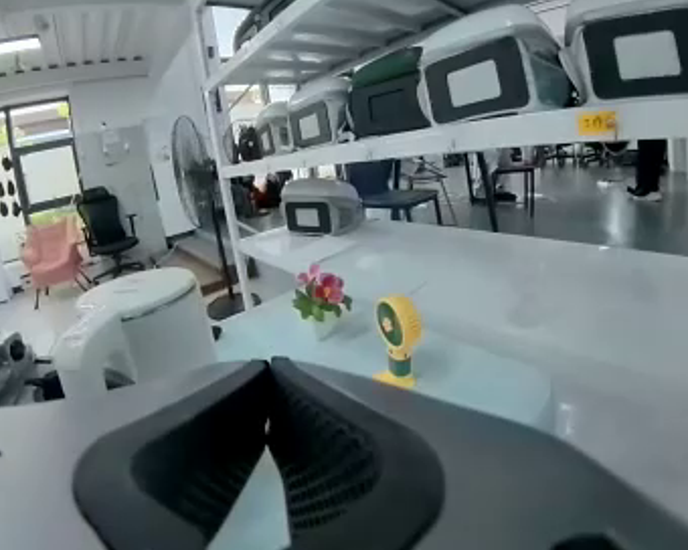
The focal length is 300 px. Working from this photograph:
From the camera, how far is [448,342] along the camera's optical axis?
0.595 m

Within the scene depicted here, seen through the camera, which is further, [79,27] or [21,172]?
[21,172]

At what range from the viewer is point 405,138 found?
60.1 centimetres

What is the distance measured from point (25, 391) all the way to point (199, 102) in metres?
4.804

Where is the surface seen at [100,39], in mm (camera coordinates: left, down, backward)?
(2855, -2781, -2202)

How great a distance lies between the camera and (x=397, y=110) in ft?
2.542

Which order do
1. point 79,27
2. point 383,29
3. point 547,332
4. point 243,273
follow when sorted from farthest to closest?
point 79,27
point 243,273
point 383,29
point 547,332

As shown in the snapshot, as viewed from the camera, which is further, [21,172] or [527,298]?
[21,172]

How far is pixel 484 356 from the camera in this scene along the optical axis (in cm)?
54.4

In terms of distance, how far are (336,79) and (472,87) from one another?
500mm

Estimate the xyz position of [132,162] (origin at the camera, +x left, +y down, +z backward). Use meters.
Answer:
(2.816, -1.443, -3.259)

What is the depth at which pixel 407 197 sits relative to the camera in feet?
5.761

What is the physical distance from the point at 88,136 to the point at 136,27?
1592mm

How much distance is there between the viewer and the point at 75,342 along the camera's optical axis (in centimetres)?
17.8

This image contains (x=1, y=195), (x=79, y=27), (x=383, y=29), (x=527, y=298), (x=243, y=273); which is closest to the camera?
(x=527, y=298)

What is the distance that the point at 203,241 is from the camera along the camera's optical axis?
3.451 metres

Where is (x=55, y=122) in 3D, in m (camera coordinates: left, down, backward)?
(3.815, -1.923, -2.584)

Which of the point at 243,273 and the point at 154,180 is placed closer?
the point at 243,273

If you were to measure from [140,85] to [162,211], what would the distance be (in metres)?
1.941

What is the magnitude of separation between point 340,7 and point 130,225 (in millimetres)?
3798

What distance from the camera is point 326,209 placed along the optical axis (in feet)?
4.236

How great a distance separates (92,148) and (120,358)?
171.66 inches

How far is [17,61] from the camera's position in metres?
1.771
